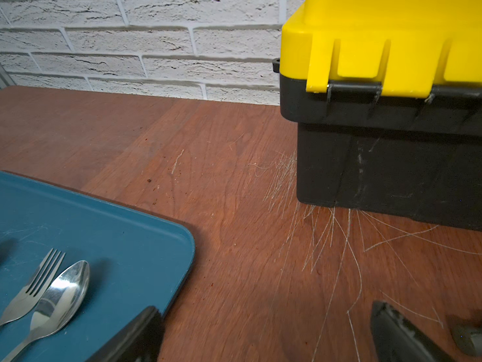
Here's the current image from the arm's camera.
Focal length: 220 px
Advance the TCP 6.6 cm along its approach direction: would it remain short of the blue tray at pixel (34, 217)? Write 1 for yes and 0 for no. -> 1
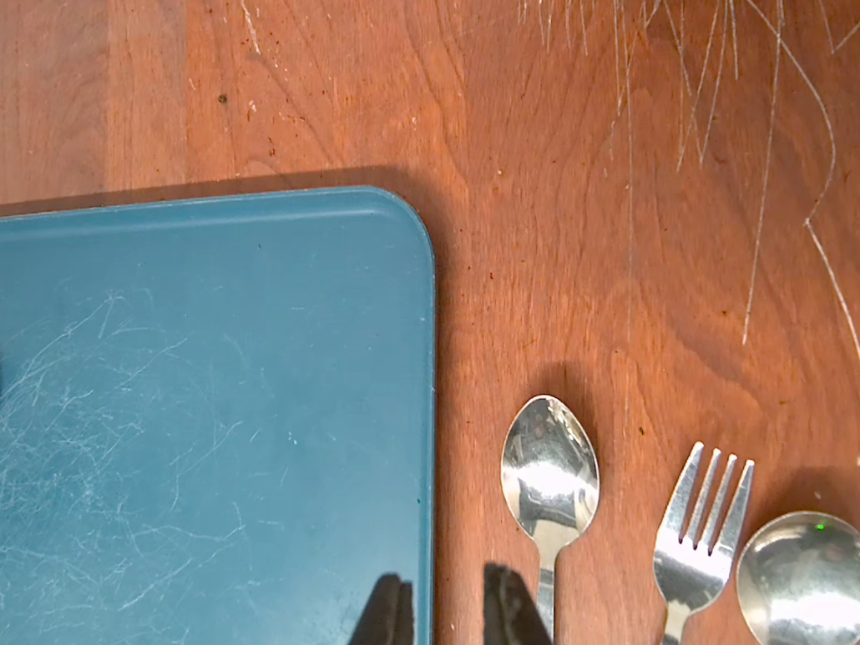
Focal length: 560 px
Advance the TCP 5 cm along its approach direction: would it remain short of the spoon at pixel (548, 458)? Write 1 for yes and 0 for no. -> 1
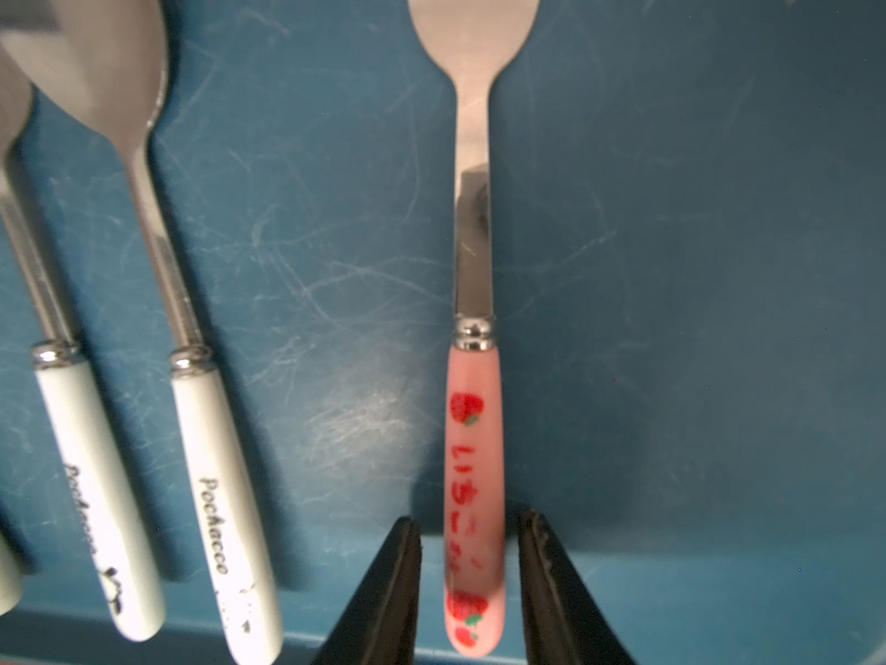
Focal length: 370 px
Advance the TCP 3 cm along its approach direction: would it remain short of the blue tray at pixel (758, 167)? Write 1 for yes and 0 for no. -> 0
